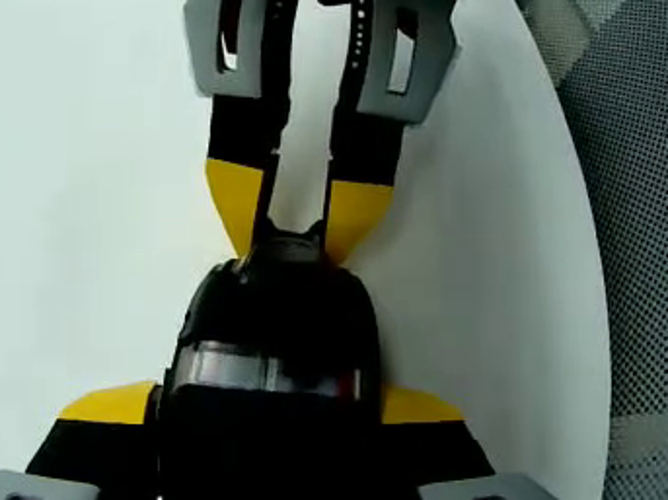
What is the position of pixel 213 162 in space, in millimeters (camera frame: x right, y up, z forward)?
(-41, 29, 133)

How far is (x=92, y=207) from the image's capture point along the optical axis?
0.552 feet

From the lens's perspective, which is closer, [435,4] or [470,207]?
[435,4]

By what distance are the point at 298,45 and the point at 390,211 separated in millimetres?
117

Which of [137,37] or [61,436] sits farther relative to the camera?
[137,37]

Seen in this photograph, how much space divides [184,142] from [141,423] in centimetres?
14.4

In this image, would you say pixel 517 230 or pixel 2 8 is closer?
pixel 517 230

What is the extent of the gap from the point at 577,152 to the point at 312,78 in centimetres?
18.9

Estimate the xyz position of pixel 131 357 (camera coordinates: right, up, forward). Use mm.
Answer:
(-79, -45, 147)

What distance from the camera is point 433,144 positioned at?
0.665 ft

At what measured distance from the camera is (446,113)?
0.212 m

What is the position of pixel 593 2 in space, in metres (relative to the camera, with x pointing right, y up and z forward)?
(0.207, 0.174, 0.226)

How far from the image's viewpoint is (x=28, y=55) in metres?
0.201

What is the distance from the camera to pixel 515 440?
0.152 m

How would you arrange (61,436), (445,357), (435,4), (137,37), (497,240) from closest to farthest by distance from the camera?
(61,436) < (435,4) < (445,357) < (497,240) < (137,37)

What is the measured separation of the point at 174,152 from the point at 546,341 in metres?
0.198

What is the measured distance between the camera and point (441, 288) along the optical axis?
0.573ft

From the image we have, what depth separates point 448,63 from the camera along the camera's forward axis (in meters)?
0.111

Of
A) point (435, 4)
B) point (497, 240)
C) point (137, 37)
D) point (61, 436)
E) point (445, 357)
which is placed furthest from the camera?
point (137, 37)

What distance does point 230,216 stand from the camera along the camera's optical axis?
0.145 metres

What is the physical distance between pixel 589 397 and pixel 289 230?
0.166 m

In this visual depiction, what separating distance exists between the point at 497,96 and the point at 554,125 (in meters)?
0.041

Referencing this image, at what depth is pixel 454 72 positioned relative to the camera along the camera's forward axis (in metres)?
0.225
